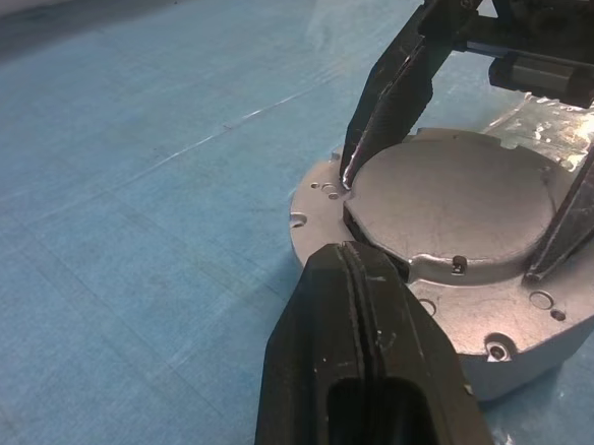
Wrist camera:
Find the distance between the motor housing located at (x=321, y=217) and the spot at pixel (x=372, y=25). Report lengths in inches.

Estimated: 11.9 inches.

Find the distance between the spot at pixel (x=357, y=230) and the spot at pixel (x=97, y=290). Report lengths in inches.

Estimated: 4.2 inches.

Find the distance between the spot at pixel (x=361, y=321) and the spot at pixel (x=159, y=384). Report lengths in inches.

Estimated: 3.5 inches.

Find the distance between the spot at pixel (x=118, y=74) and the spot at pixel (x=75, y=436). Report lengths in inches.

Estimated: 10.9 inches.

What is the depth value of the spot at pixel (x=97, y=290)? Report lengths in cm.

The spot at pixel (x=97, y=290) sits about 15.5 centimetres away.

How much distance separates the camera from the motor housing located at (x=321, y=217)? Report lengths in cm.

Maybe 12.7 centimetres.

